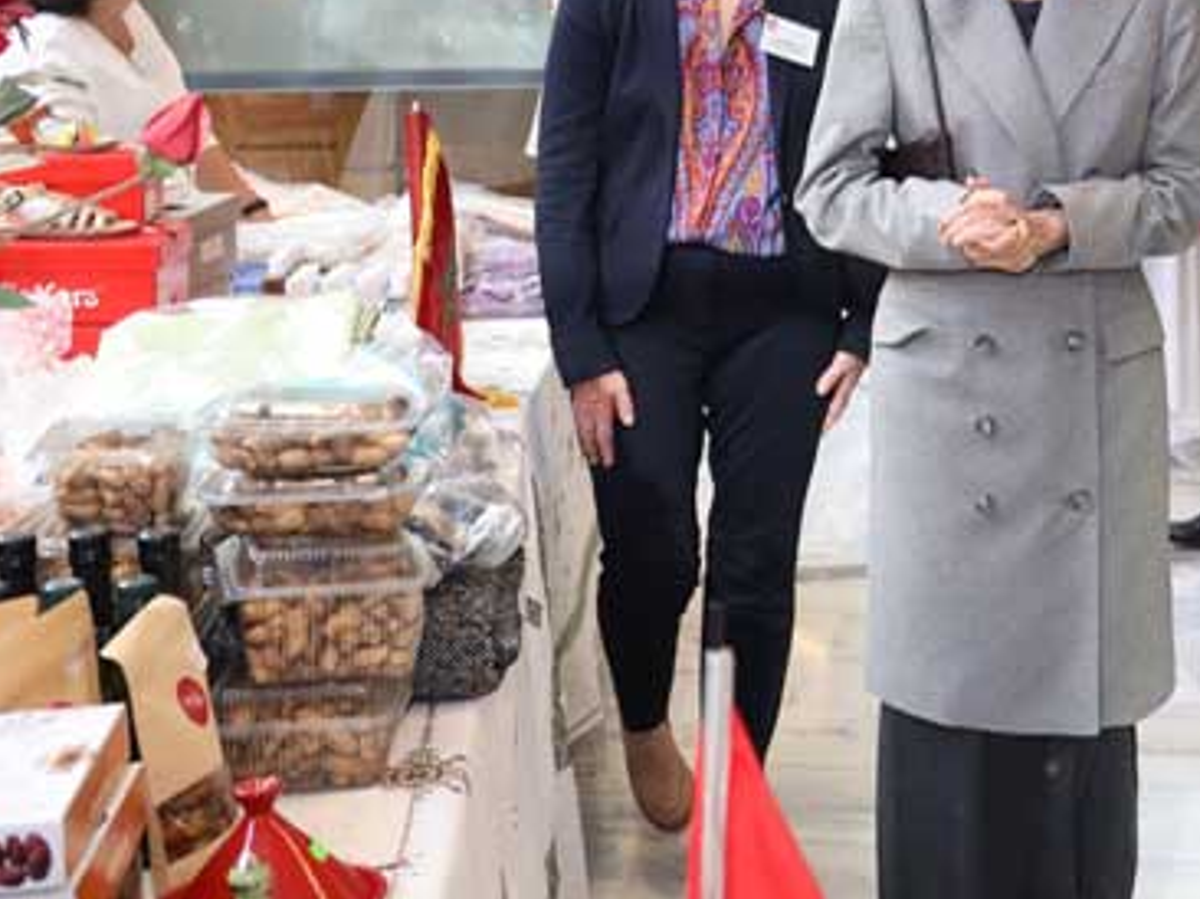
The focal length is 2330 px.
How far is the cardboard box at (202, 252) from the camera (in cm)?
283.6
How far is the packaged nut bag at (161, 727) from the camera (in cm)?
140.1
